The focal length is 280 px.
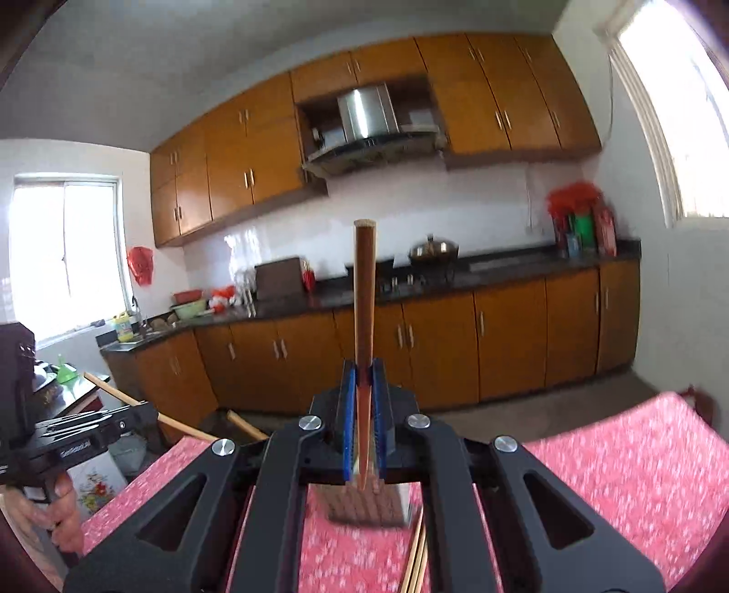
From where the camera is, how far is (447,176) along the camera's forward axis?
1809mm

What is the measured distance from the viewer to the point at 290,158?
164.4cm

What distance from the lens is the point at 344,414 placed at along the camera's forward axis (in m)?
0.083

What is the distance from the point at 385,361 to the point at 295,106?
5.774 ft

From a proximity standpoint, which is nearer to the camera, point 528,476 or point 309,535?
point 528,476

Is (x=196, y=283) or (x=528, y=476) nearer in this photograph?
(x=528, y=476)

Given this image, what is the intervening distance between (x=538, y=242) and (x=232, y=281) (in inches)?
100.09

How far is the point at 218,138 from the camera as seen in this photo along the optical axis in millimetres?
1730

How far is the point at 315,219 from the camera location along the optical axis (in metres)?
2.076

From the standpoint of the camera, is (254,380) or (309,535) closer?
(309,535)

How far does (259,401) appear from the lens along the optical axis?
1.814 metres

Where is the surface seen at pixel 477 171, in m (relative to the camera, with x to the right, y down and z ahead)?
(0.813, -0.892, 1.753)

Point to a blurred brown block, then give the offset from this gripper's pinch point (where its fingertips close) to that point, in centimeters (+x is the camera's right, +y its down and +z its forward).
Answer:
(365, 507), offset (0.1, 24.8, 17.6)

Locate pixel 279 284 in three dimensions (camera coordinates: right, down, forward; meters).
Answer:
(-0.661, -0.098, 2.147)

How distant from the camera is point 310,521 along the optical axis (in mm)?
336

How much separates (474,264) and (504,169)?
750mm

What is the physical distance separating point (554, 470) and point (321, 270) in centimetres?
198.2

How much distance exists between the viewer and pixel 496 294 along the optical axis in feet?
4.415
